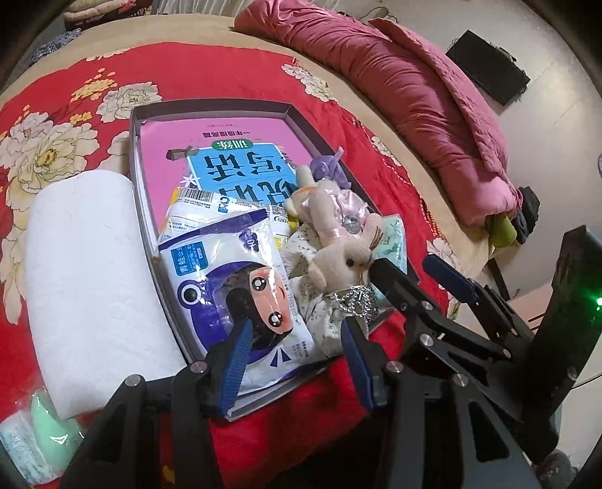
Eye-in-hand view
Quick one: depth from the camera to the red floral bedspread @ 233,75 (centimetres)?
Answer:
32.8cm.
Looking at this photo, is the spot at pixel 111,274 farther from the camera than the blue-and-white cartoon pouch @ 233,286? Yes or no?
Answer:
No.
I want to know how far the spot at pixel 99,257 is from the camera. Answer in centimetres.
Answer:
7.8cm.
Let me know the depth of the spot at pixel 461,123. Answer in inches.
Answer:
16.2in.
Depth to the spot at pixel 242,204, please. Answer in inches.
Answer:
7.2in.
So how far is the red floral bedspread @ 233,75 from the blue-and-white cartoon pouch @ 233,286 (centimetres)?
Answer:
43.6cm.
